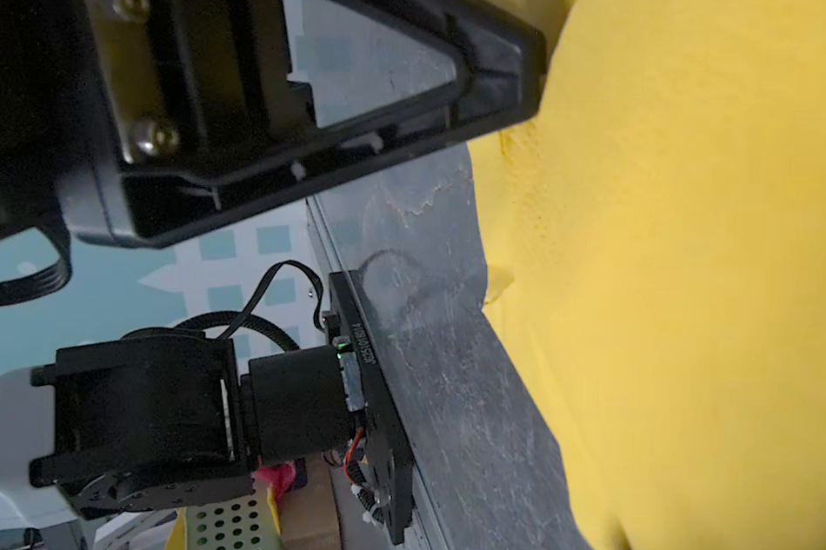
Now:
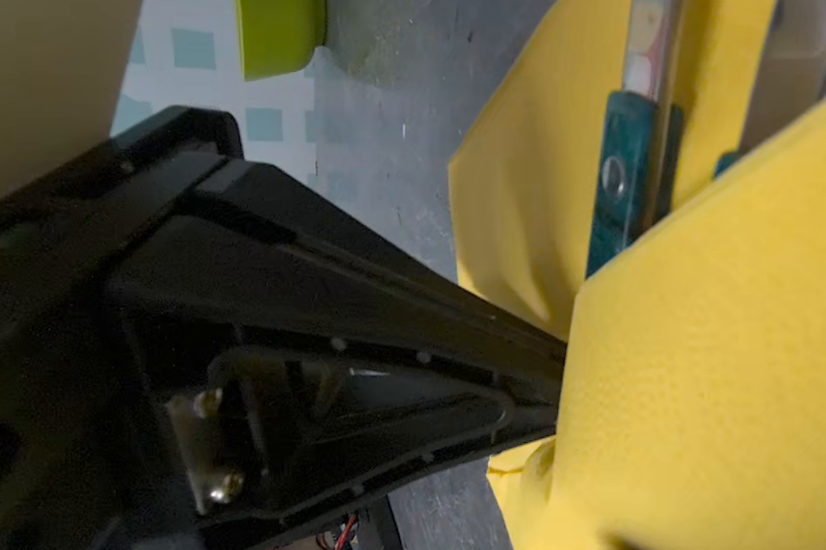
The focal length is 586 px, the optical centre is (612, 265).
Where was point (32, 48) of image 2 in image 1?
out of view
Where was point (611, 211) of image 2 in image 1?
out of view
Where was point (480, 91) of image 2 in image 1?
out of view
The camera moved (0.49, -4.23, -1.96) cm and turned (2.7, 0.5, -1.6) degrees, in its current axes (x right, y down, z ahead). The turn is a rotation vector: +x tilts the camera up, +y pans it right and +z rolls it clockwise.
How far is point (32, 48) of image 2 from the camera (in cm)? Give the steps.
Match in image 1: out of view, so can't triangulate
Estimated depth ≈ 8.6 cm
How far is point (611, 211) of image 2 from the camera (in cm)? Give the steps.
Match in image 1: out of view, so can't triangulate
Estimated depth ≈ 9.7 cm
